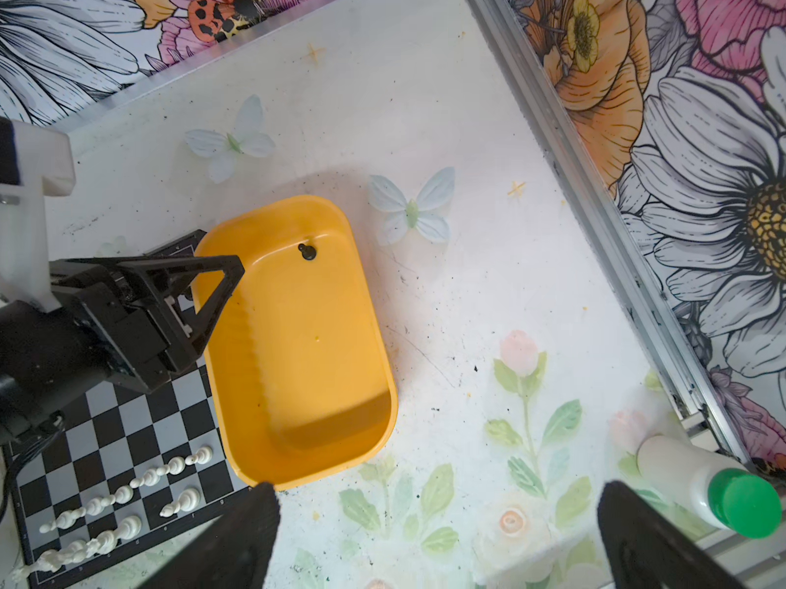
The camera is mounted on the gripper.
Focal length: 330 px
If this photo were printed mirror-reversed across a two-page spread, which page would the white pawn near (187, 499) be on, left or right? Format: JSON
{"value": "right"}

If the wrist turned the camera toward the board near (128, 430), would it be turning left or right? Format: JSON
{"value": "left"}

